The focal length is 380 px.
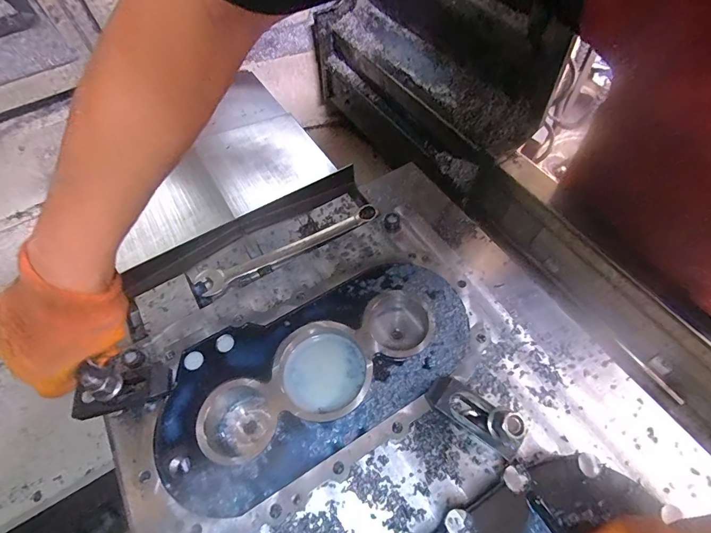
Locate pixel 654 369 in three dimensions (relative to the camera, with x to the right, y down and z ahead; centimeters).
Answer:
(53.5, 18.4, 68.0)

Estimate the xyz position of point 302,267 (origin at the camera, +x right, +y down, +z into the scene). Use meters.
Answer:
(-0.078, 0.001, 0.556)

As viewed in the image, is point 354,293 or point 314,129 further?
point 314,129

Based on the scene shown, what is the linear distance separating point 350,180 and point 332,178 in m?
0.040

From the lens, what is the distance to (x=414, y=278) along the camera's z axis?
49.4cm

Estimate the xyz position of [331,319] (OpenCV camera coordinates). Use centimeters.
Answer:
(-3.0, 6.5, 46.9)

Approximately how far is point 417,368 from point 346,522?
17.4cm

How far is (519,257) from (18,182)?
144.3 cm

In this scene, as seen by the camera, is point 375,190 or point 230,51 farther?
point 375,190

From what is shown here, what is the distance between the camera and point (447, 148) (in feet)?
2.845

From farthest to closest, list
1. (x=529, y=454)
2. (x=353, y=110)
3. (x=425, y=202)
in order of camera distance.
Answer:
1. (x=353, y=110)
2. (x=425, y=202)
3. (x=529, y=454)

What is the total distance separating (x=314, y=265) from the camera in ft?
1.822

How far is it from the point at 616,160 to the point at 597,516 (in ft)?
1.185

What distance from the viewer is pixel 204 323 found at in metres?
0.517

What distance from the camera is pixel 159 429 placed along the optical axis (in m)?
0.412

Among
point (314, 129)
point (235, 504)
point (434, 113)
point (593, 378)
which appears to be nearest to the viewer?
point (235, 504)

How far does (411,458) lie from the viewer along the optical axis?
42.1cm

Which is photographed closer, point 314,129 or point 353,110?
point 353,110

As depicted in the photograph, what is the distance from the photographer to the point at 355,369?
0.457 meters

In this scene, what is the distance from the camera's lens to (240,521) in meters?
0.364

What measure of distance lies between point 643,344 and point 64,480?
1315 millimetres

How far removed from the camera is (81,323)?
311 mm

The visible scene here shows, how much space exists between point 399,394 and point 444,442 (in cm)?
7.7
